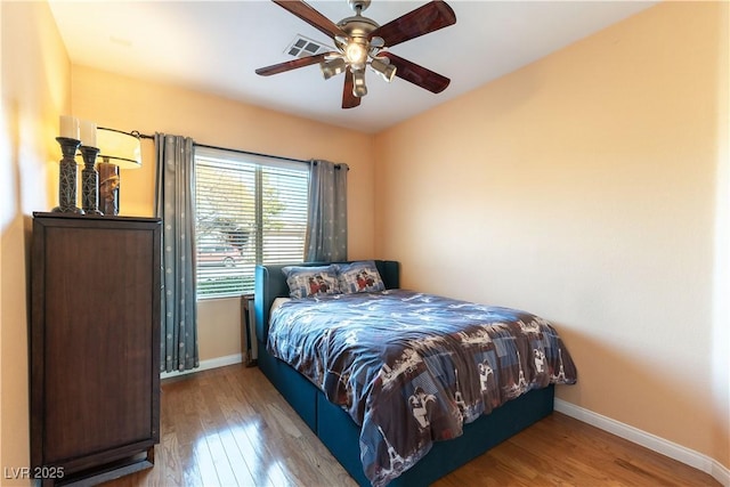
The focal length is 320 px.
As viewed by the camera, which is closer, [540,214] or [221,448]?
[221,448]

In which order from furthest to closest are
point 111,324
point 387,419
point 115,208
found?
point 115,208 > point 111,324 > point 387,419

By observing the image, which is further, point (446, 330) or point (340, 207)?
point (340, 207)

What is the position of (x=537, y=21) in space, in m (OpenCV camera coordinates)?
(1.14, -1.47, 2.09)

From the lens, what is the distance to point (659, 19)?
1.93 meters

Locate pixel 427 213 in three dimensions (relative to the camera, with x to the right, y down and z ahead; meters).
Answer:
(0.71, -0.34, 3.59)

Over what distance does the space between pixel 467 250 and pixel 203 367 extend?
2848mm

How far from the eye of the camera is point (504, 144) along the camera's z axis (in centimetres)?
278

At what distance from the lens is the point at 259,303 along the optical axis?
3.06m

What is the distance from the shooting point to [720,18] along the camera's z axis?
1.72m

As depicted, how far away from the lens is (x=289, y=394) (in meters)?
2.43

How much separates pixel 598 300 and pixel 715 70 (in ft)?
4.80

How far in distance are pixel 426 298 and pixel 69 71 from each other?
3.57 meters

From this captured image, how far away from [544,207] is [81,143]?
314cm

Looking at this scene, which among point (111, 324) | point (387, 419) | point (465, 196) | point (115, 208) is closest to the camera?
point (387, 419)

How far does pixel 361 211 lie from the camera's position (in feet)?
13.9

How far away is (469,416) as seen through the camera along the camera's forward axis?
5.51 ft

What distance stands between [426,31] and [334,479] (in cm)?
236

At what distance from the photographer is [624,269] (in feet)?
6.83

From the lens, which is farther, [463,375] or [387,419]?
[463,375]

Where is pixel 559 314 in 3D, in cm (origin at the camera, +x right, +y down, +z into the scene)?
(148, 54, 240)

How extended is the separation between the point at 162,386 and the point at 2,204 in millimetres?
2138

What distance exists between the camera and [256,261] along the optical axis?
11.4 ft
